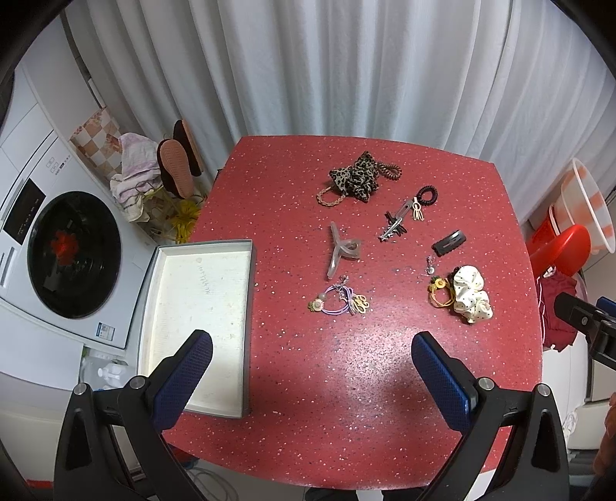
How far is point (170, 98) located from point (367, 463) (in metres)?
1.160

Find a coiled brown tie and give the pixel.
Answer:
[389, 169]

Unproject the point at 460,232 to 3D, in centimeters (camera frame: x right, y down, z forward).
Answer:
(29.6, -6.2, 40.0)

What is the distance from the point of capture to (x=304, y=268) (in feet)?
1.329

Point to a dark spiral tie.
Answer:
(427, 194)

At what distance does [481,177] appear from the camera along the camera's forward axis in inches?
19.05

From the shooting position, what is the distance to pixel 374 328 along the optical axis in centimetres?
35.0

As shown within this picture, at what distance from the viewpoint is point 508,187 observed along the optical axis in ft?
2.458

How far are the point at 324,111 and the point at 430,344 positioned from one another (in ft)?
2.761

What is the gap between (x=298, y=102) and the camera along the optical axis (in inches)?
26.86

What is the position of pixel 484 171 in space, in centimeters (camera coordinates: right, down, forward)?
(48.3, -25.7, 49.5)

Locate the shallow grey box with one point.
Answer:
(246, 327)

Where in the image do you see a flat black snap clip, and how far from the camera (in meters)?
[448, 242], 0.398 meters

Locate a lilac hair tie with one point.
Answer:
(340, 302)

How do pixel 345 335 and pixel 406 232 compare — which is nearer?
pixel 345 335

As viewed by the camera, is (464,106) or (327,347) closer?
(327,347)

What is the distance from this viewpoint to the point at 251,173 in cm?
52.2

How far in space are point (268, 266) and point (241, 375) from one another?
0.628ft

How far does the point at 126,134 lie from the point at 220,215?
0.553 metres

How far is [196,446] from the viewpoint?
0.897 feet

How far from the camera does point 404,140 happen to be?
2.351 feet

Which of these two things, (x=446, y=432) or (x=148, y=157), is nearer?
(x=446, y=432)

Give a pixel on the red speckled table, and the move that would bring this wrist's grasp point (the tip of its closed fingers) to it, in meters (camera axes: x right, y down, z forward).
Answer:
[385, 366], offset (0.112, 0.119, 0.193)
